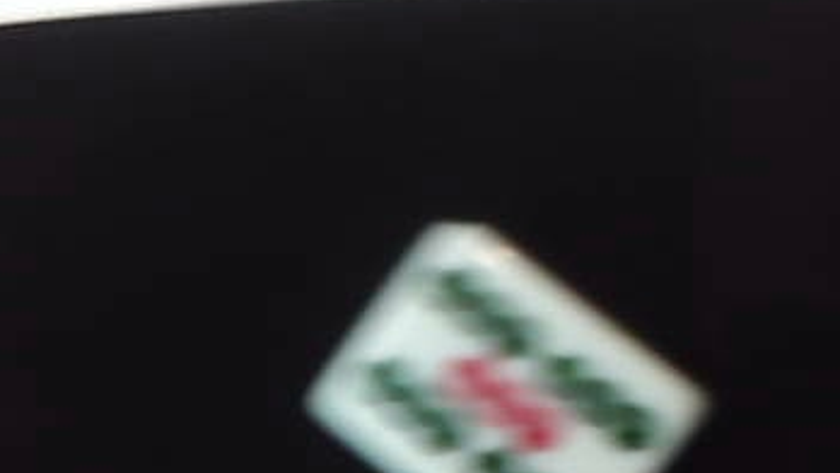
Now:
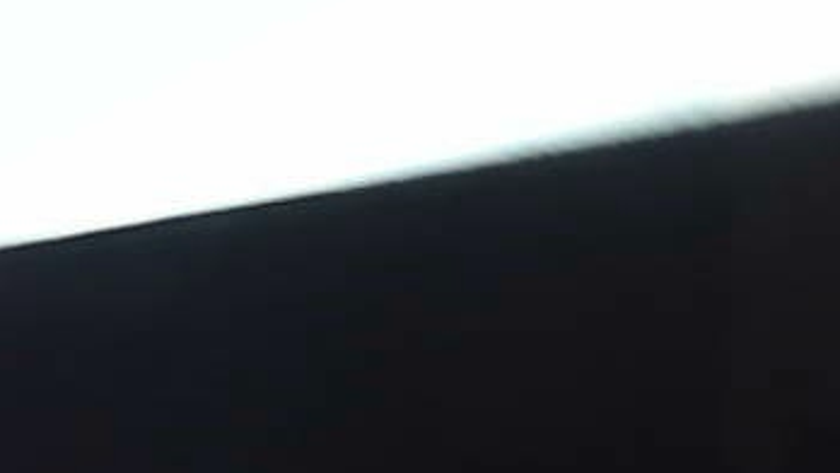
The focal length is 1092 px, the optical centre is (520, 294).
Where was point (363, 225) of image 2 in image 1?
out of view
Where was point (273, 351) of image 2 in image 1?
[465, 85]
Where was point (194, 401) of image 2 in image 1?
[400, 118]
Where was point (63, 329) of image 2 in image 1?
[304, 59]
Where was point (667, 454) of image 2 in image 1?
[751, 175]
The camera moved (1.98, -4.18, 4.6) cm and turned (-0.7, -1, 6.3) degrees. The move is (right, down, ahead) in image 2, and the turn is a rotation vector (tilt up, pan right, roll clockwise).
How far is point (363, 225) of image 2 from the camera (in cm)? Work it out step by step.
Same point in image 1: out of view, so can't triangulate
Depth by eye ≈ 12.9 cm
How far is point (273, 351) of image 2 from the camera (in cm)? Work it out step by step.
Same point in image 1: (465, 85)
Lens distortion: small
Without the rotation = (465, 85) rotated by (0.7, 1, -6.3) degrees = (461, 78)
Shift in y = 78 - 351 = -273 px
Pixels from centre = 78 - 294 = -216 px
Depth = (focal length × move down - pixels from centre × move ahead) / shift = (1092 × (-4.18) - (-216) × 4.6) / (-273) = (-4564.56 - (-993.6)) / (-273) = -3570.96 / (-273) = 13.1 cm
